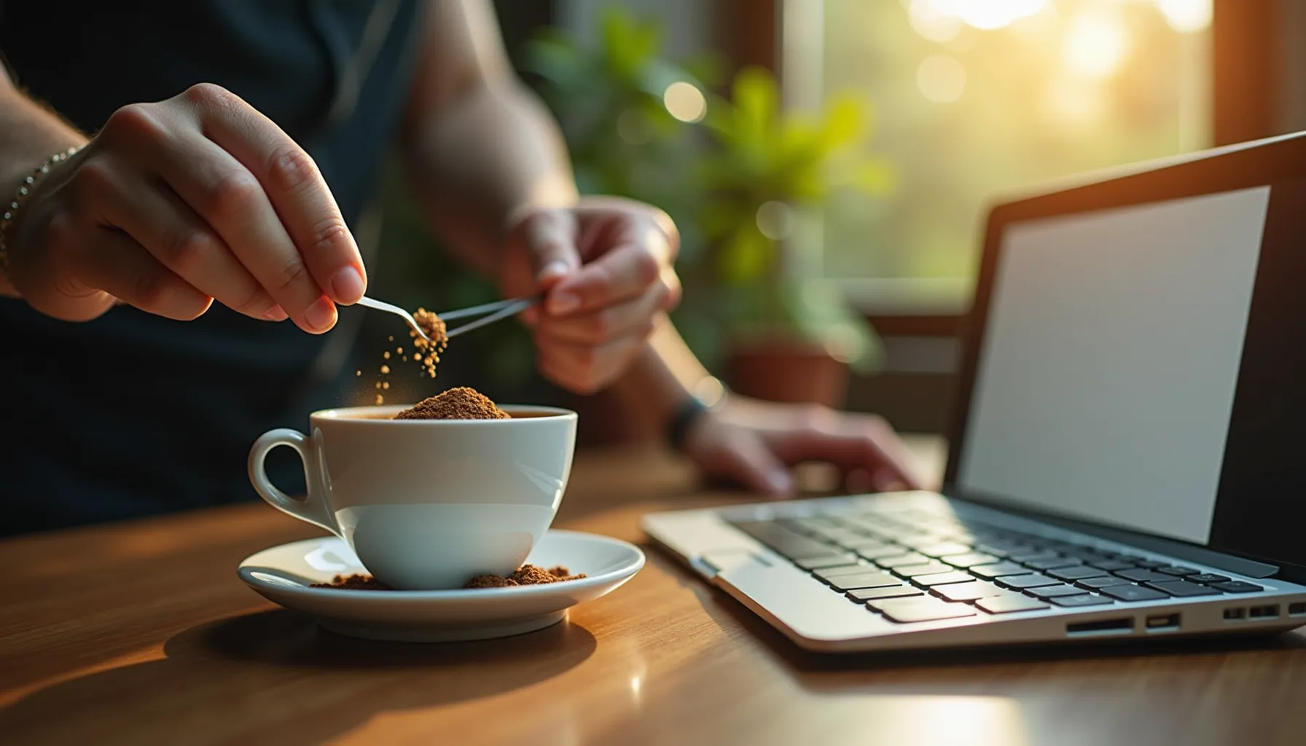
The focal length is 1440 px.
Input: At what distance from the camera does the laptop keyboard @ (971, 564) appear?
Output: approximately 59.1 centimeters
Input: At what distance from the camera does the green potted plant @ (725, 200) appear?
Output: approximately 144.1 centimeters
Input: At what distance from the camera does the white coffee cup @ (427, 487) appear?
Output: approximately 54.3 centimeters
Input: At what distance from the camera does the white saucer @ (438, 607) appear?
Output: approximately 50.5 centimeters
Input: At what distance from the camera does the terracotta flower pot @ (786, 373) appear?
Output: approximately 123.7 centimeters
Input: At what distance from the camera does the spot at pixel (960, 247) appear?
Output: approximately 157.3 centimeters
